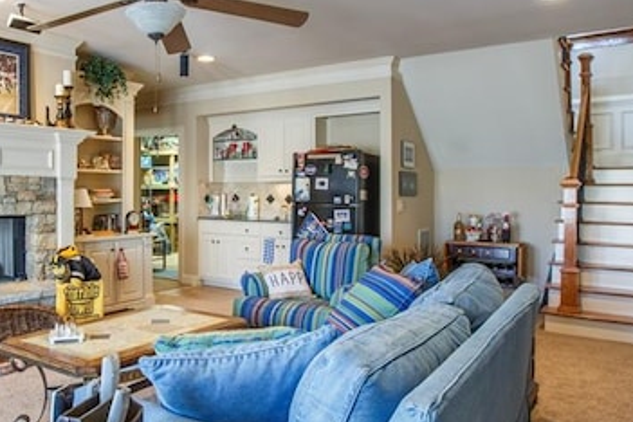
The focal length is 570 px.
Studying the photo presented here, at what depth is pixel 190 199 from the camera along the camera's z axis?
6.91 metres

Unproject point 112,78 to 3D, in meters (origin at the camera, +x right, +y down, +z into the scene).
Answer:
(-1.94, -1.26, 5.11)

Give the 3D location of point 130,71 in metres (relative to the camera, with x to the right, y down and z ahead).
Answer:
(-1.97, -1.48, 5.73)

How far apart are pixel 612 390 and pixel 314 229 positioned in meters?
2.81

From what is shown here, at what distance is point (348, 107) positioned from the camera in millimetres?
6260

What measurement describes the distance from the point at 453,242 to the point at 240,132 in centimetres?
273

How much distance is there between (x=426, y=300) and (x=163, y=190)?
297 inches

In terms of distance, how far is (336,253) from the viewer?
4.26 m

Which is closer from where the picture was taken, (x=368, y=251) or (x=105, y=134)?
(x=368, y=251)

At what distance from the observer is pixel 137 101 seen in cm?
716

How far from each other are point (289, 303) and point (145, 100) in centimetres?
447

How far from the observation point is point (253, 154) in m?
6.79

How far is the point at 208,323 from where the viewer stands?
3097 mm

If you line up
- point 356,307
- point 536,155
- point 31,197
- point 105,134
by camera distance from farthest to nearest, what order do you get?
point 536,155, point 105,134, point 31,197, point 356,307

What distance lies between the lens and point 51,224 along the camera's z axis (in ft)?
14.5

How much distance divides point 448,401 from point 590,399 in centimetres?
280

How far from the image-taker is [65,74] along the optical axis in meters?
4.29

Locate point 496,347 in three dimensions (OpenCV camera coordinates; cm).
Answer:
(53, 41, 185)

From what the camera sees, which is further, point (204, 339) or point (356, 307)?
point (356, 307)

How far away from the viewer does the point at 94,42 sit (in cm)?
465

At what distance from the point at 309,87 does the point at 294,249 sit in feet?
7.39

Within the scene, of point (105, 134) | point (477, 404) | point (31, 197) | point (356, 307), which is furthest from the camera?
point (105, 134)
